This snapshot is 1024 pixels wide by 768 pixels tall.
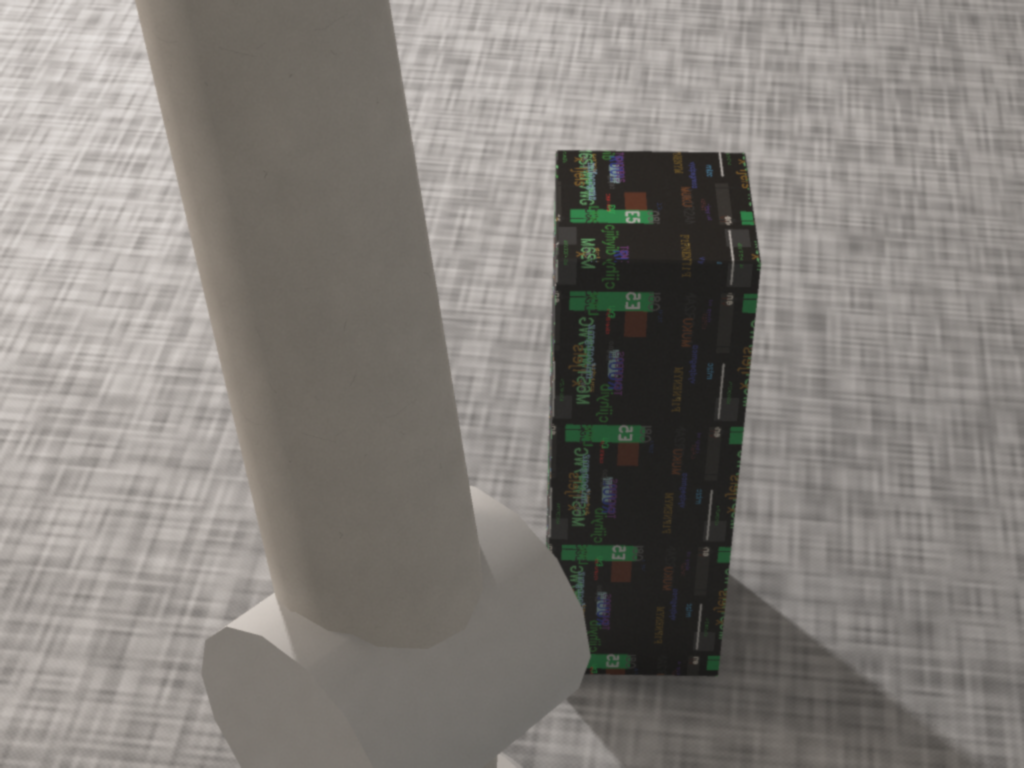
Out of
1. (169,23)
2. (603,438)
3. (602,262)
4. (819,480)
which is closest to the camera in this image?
(169,23)

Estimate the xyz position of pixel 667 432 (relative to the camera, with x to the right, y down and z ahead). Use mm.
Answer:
(58, 18, 751)

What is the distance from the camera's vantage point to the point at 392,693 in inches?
24.13

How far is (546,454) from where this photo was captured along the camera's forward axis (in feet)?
3.097

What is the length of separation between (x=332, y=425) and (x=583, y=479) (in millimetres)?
208

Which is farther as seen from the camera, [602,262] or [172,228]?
[172,228]

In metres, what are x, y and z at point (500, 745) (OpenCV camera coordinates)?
(-0.004, 0.119, 0.656)

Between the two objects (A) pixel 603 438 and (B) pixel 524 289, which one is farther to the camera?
(B) pixel 524 289

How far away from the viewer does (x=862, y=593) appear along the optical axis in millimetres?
873

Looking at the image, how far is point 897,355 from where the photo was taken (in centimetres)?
100.5

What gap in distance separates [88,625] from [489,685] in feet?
0.921

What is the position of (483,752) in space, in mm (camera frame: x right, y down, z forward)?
(-9, 119, 647)

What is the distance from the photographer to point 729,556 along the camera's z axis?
0.790m

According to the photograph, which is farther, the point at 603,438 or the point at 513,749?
the point at 513,749

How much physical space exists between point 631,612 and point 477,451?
161mm

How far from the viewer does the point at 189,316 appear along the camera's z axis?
102.6cm

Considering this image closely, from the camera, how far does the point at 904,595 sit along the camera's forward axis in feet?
2.863

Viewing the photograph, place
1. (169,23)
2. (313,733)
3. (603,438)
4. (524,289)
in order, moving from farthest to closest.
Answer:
1. (524,289)
2. (603,438)
3. (313,733)
4. (169,23)

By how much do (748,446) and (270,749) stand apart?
0.365 m

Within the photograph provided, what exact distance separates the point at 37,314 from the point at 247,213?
1.688 ft

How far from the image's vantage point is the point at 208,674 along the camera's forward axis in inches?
25.89

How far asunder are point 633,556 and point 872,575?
5.69 inches

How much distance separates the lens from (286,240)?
21.42 inches
